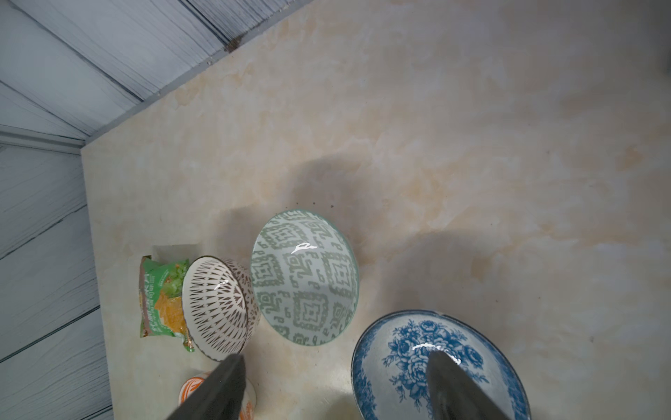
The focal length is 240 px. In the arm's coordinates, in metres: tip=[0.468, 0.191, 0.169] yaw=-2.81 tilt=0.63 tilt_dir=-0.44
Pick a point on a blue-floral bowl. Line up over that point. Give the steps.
Blue-floral bowl: pixel (390, 359)
Where the gripper would land: (405, 267)
Error right in the image ≈ -0.008 m
Error up in the image ≈ -0.071 m
Image right, in the arm's axes = (cos(yaw), sin(yaw)) = (cos(-2.81), sin(-2.81)) = (-0.946, -0.326)
Image up, in the arm's axes = (-sin(yaw), cos(yaw)) = (0.326, -0.946)
Move = error right × image right + error up × image up = -0.008 × (-0.946, -0.326) + (-0.071) × (0.326, -0.946) = (-0.016, 0.070) m
Goal = tip + move = (0.468, 0.191) + (-0.016, 0.070) = (0.452, 0.261) m
Length of the move = √((-0.016)² + 0.070²) = 0.072 m
Lined up to begin with (within 0.02 m)? 0.072 ≥ 0.02, so no
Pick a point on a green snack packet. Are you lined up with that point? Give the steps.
Green snack packet: pixel (161, 279)
Where the gripper would land: (405, 267)
Error right in the image ≈ -0.351 m
Error up in the image ≈ -0.048 m
Image right, in the arm's axes = (cos(yaw), sin(yaw)) = (cos(-2.81), sin(-2.81)) = (-0.946, -0.326)
Image up, in the arm's axes = (-sin(yaw), cos(yaw)) = (0.326, -0.946)
Move = error right × image right + error up × image up = -0.351 × (-0.946, -0.326) + (-0.048) × (0.326, -0.946) = (0.316, 0.160) m
Goal = tip + move = (0.468, 0.191) + (0.316, 0.160) = (0.784, 0.351) m
Length of the move = √(0.316² + 0.160²) = 0.354 m
Lined up (within 0.02 m)? 0.354 ≥ 0.02, so no
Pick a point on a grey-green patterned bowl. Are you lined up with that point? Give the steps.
Grey-green patterned bowl: pixel (304, 263)
Where the gripper would land: (405, 267)
Error right in the image ≈ -0.107 m
Error up in the image ≈ -0.004 m
Image right, in the arm's axes = (cos(yaw), sin(yaw)) = (cos(-2.81), sin(-2.81)) = (-0.946, -0.326)
Image up, in the arm's axes = (-sin(yaw), cos(yaw)) = (0.326, -0.946)
Move = error right × image right + error up × image up = -0.107 × (-0.946, -0.326) + (-0.004) × (0.326, -0.946) = (0.100, 0.039) m
Goal = tip + move = (0.468, 0.191) + (0.100, 0.039) = (0.568, 0.230) m
Length of the move = √(0.100² + 0.039²) = 0.107 m
Lined up (within 0.02 m)? 0.107 ≥ 0.02, so no
